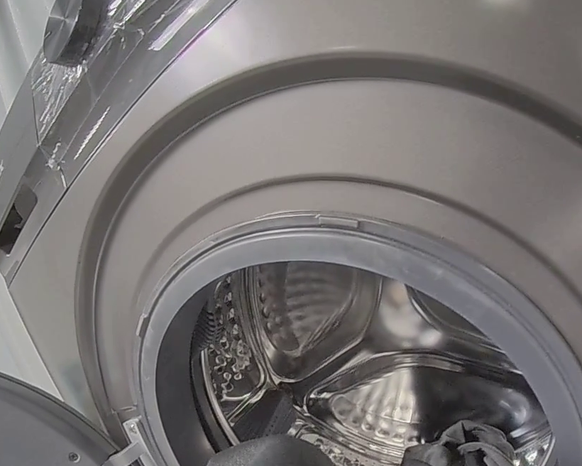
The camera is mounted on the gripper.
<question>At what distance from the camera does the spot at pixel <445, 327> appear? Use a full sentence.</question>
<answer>The camera is separated from the spot at pixel <445, 327> by 16.8 in.</answer>
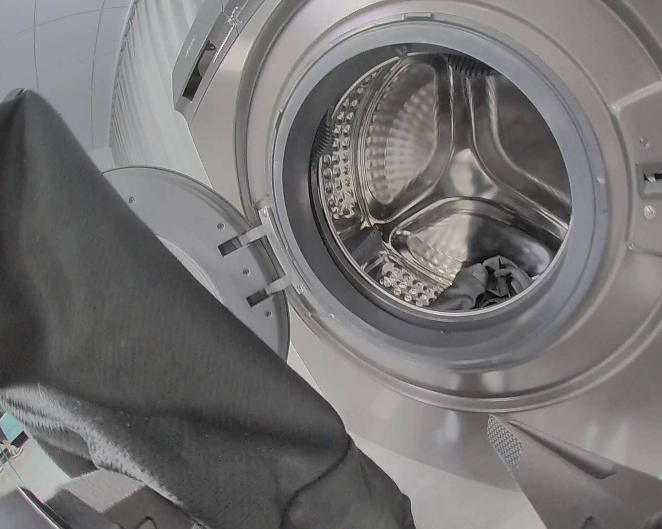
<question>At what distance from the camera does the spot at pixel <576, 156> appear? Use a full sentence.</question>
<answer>The camera is separated from the spot at pixel <576, 156> by 4.0 in.</answer>
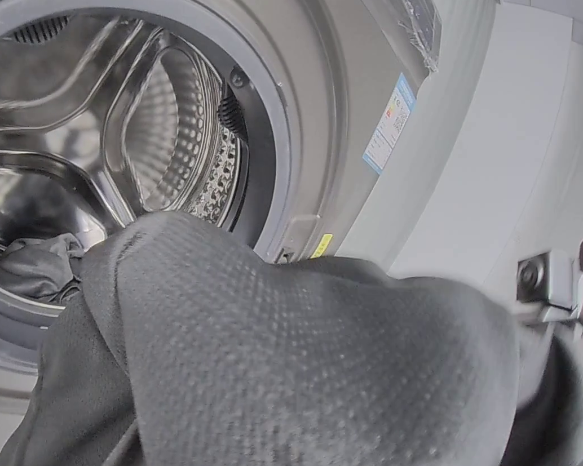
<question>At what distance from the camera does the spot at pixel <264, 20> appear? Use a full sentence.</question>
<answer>The camera is separated from the spot at pixel <264, 20> by 7.2 in.</answer>
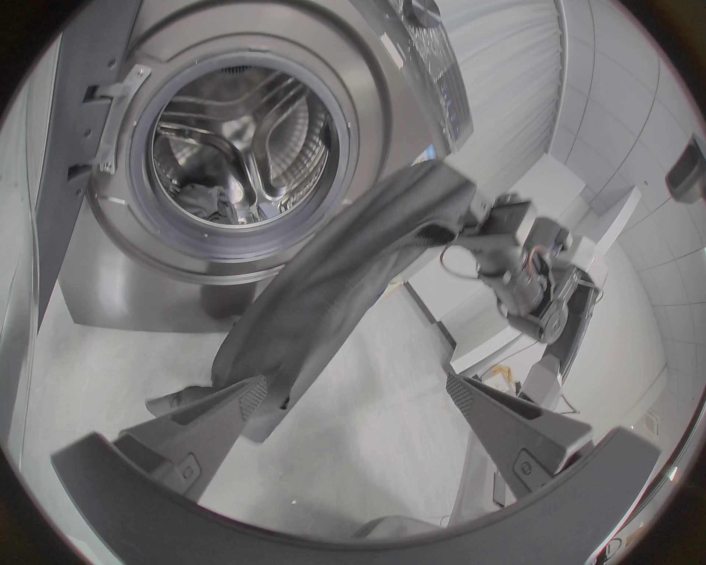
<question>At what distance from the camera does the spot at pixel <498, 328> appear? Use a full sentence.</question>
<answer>The camera is separated from the spot at pixel <498, 328> by 59.5 in.</answer>
